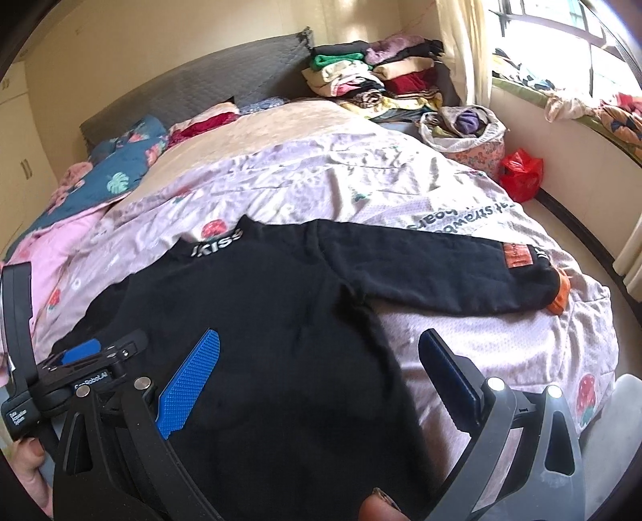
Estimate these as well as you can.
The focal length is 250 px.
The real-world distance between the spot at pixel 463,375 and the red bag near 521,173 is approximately 150 cm.
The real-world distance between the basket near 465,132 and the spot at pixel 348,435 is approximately 151 cm.
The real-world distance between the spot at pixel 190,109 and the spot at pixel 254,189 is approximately 166 cm.
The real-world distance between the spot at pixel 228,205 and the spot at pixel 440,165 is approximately 47 cm.
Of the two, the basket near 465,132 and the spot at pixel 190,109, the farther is the spot at pixel 190,109.
